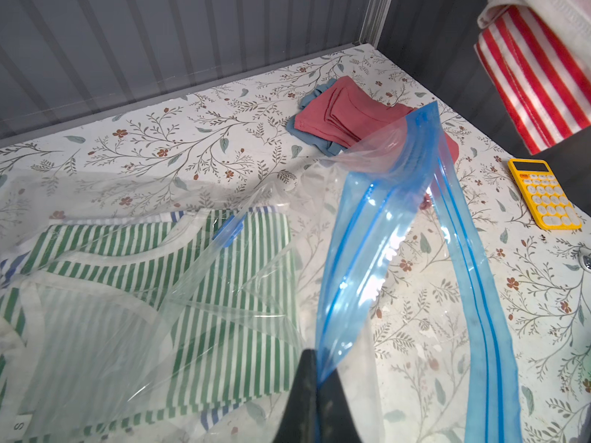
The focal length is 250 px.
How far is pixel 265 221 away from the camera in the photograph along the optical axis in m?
0.330

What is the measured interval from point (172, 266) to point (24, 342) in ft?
0.425

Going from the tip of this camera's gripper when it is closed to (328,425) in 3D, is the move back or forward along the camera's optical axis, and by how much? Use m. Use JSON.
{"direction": "back", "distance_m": 0.033}

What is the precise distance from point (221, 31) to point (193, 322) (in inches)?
18.60

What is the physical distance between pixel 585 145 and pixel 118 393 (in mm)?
764

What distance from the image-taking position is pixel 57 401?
23.9cm

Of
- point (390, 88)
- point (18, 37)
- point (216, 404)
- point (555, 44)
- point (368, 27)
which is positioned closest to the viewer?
point (555, 44)

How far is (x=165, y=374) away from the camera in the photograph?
24.7cm

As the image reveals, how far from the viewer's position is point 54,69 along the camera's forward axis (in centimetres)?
38.7

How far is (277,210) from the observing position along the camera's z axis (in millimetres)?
342

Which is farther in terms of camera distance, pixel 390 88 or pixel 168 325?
pixel 390 88

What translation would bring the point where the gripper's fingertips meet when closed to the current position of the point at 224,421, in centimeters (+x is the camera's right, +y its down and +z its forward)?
(-7.4, 12.7, 14.6)

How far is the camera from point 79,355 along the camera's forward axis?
0.826 feet

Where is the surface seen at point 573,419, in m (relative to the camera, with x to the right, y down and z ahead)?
(0.324, 0.216, 0.265)

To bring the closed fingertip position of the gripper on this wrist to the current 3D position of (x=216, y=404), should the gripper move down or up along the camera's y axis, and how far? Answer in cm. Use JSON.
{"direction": "down", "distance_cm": 10.9}

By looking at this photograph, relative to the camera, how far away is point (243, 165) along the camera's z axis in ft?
1.314

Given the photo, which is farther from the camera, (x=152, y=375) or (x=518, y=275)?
(x=518, y=275)

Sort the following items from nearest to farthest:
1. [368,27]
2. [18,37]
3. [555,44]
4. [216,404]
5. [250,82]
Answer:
1. [555,44]
2. [216,404]
3. [18,37]
4. [250,82]
5. [368,27]

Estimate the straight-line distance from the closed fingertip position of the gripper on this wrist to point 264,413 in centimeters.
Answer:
20.2

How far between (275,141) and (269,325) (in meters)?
0.285

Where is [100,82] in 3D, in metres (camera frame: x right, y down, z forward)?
(-0.312, -0.211, 0.427)

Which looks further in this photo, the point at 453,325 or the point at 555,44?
the point at 453,325

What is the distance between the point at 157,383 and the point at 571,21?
401 mm

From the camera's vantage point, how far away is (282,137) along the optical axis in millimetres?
440

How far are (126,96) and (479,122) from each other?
0.720 meters

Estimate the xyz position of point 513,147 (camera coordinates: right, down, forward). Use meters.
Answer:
(0.475, -0.152, 0.502)

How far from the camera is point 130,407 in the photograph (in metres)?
0.238
